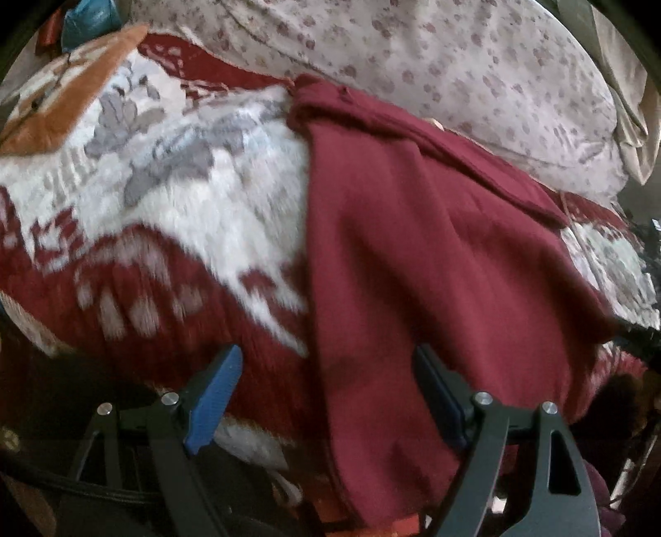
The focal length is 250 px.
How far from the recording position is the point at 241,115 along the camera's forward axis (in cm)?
21.0

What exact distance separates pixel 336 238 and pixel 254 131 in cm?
15.1

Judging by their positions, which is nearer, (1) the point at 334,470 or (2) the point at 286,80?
(1) the point at 334,470

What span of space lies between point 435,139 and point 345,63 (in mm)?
288

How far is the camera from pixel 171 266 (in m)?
0.120

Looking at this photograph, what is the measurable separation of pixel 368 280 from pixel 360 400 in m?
0.068

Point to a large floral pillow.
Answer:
(454, 70)

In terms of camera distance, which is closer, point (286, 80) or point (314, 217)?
point (314, 217)

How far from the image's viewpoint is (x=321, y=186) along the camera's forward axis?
172 millimetres

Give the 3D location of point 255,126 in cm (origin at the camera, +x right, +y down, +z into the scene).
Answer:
(-7.2, -15.0, 21.4)

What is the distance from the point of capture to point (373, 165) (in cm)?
19.1

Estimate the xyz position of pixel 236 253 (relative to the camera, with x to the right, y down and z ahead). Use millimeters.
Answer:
(-53, -14, 143)

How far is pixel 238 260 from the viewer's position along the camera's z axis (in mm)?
141

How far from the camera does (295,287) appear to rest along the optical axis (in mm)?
147

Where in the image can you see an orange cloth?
(74,98)

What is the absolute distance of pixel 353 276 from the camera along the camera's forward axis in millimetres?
147

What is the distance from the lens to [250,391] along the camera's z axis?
0.120 meters

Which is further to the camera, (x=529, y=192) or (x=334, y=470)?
(x=529, y=192)

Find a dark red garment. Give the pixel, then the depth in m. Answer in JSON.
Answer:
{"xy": [434, 256], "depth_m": 0.151}

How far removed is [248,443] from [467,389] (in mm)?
121
